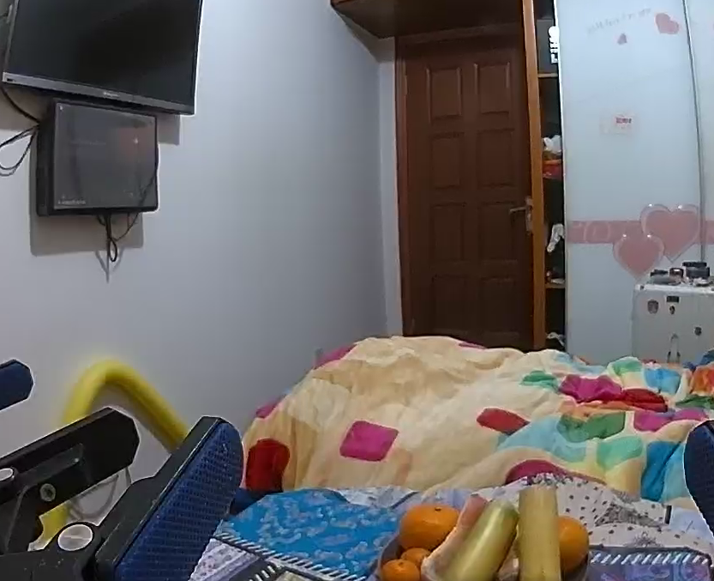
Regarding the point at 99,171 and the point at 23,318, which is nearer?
the point at 23,318

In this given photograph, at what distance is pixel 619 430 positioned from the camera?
80.1 cm

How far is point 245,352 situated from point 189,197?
632 millimetres

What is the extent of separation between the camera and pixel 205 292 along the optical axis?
6.007 feet

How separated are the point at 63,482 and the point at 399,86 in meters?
3.203

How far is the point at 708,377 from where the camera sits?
1.051 meters

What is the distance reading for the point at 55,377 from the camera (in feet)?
4.132

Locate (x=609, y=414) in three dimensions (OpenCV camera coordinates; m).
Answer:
(0.464, 0.236, 0.891)

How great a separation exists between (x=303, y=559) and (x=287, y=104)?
6.828 ft

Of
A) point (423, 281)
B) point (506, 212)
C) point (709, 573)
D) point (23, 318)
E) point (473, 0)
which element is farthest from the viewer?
point (423, 281)

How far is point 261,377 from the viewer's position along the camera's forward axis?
6.947 feet

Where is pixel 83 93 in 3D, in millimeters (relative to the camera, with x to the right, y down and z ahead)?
(-758, -506, 1223)

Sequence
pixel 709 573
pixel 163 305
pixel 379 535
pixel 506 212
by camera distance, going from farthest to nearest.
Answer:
pixel 506 212, pixel 163 305, pixel 379 535, pixel 709 573

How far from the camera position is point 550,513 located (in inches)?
15.41

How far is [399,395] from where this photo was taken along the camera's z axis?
39.70 inches

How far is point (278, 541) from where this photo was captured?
0.535 m

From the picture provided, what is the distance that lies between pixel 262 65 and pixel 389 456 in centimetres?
178.3

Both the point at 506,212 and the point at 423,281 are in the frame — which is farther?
the point at 423,281

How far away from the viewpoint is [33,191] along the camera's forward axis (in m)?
1.197

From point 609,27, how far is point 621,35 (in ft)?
0.225

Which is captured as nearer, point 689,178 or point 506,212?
point 689,178

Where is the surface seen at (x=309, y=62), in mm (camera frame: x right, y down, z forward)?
(-263, -1079, 2378)

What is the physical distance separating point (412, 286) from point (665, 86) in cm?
181.2
